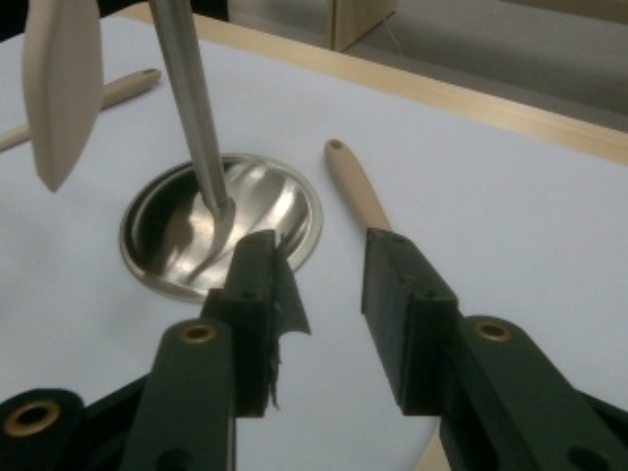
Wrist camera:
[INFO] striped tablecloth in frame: nope
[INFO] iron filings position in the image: iron filings not visible
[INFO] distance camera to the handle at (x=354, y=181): 0.32 m
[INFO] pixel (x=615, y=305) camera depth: 0.27 m
